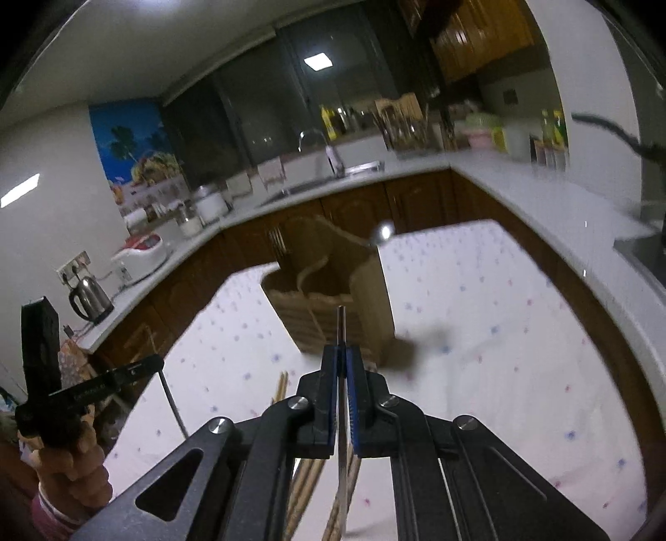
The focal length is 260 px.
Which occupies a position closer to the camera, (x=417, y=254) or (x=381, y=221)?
(x=417, y=254)

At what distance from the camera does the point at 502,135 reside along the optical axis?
2.532 ft

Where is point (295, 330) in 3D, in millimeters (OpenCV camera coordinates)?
(-61, 63, 358)

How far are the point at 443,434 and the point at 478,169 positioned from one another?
101.9 cm

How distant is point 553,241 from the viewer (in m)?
0.33

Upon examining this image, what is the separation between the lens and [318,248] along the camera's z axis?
12.93 inches

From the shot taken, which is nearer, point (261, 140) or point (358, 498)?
point (358, 498)

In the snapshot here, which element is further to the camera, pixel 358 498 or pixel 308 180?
pixel 308 180

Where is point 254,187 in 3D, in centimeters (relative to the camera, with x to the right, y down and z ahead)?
(-67.3, -78.2, 186.7)

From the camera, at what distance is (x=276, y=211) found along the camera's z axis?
138.4cm

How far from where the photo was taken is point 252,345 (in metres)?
0.44

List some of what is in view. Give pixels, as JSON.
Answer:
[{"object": "kettle", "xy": [90, 298]}]

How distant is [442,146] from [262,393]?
5.600ft

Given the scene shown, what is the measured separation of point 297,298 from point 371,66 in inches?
76.81

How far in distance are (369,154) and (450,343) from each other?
63.29 inches

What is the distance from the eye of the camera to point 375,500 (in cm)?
17.6

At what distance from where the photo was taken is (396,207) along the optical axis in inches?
49.55

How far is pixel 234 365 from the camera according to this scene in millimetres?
406
